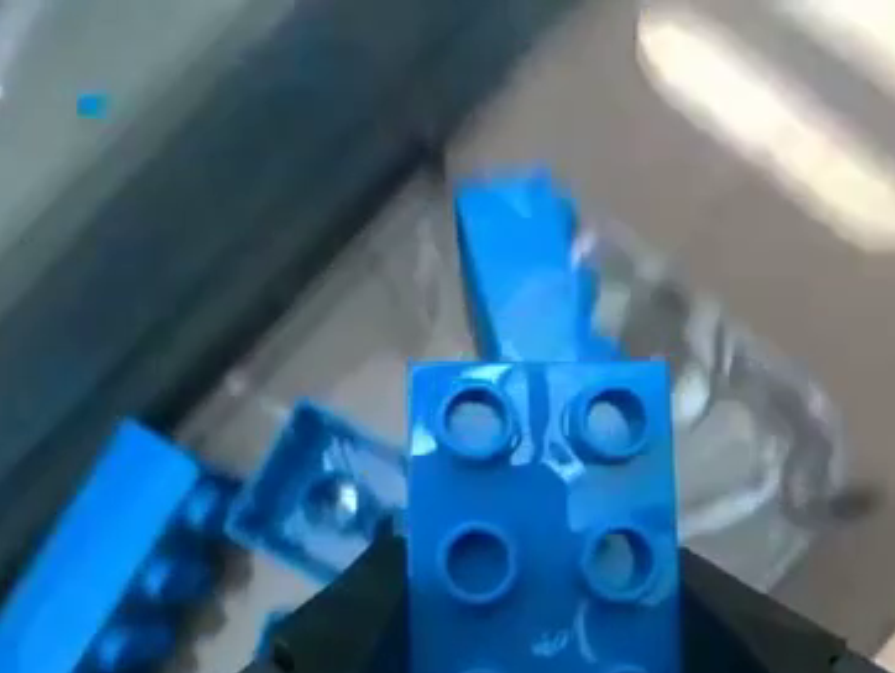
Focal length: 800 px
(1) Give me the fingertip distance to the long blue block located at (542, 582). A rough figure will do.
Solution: roughly 2 centimeters
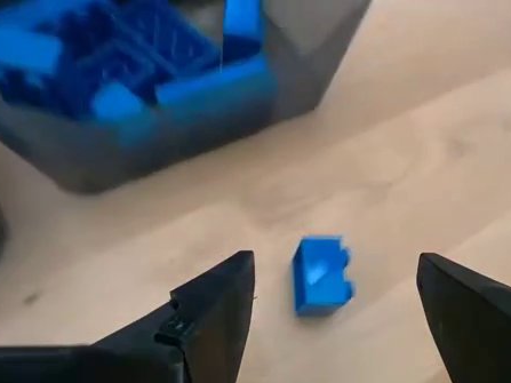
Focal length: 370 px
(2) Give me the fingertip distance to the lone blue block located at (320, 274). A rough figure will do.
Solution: roughly 7 centimeters
